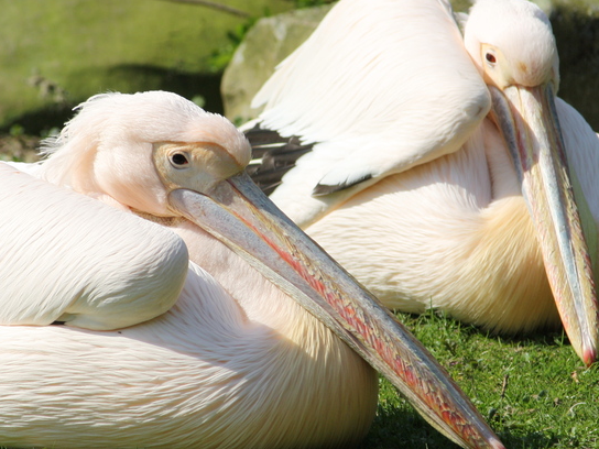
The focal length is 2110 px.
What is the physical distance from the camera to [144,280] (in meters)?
6.08

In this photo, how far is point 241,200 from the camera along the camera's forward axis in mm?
6873

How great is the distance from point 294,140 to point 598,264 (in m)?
1.75

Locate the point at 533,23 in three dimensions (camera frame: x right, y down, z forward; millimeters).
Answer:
(938, -806, 8518)

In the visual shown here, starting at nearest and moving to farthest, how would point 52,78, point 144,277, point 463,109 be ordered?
1. point 144,277
2. point 463,109
3. point 52,78

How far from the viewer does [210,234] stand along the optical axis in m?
6.97

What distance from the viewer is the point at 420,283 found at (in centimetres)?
853

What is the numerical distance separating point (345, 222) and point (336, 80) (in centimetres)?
93

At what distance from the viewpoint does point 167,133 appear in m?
6.77

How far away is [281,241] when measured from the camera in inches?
265

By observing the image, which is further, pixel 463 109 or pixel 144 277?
pixel 463 109

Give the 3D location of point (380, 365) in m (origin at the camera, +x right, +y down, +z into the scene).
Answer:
(0.24, 0.43, 6.39)

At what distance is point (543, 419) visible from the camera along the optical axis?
710 centimetres

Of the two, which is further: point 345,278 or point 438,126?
point 438,126

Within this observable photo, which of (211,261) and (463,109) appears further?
(463,109)

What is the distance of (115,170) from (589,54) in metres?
5.77

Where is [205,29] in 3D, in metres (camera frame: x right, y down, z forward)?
(-0.68, -1.41, 15.27)

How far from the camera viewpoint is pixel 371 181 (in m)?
8.66

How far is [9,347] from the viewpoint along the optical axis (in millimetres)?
6331

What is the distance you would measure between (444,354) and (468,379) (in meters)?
0.41

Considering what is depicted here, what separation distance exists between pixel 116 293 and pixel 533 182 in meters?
2.56

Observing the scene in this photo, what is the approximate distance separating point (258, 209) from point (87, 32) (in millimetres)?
8227

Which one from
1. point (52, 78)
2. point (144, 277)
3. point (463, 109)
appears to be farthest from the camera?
point (52, 78)
